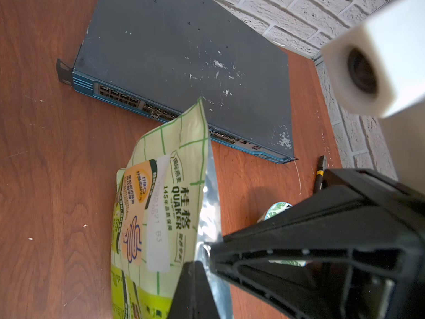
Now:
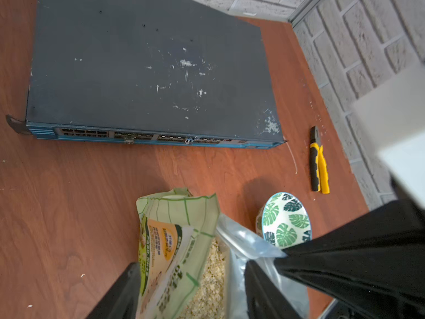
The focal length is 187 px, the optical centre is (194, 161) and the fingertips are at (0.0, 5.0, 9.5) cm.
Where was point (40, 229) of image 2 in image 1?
[58, 171]
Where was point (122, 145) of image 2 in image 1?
[147, 119]
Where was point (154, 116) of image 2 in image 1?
[183, 99]
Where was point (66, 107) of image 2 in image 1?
[109, 68]
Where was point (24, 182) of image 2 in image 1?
[54, 124]
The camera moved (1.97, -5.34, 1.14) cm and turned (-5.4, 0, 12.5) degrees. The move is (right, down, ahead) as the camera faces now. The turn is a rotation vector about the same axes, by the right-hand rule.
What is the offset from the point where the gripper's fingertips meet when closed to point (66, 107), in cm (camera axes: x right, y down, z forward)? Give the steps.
Same point in image 1: (109, 68)
Lens distortion: small, but non-square pixels can throw off triangulation
Depth by eye ~ 24.4 cm
Right of the camera ~ -16.8 cm
Down from the camera ~ -6.7 cm
Offset = (right, down, depth) - fingertips = (-16.8, -6.7, 24.4) - (0.0, 5.0, 9.5) = (-16.8, -11.7, 14.9) cm
Would closing now pinch that exact spot? no
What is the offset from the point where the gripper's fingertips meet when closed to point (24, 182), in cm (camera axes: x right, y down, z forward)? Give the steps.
Same point in image 1: (54, 124)
Lens distortion: small, but non-square pixels can throw off triangulation
Depth by eye ~ 24.2 cm
Right of the camera ~ -22.2 cm
Down from the camera ~ 2.5 cm
Offset = (right, down, depth) - fingertips = (-22.2, 2.5, 24.2) - (0.0, 5.0, 9.5) = (-22.2, -2.5, 14.7) cm
Would closing now pinch that exact spot? no
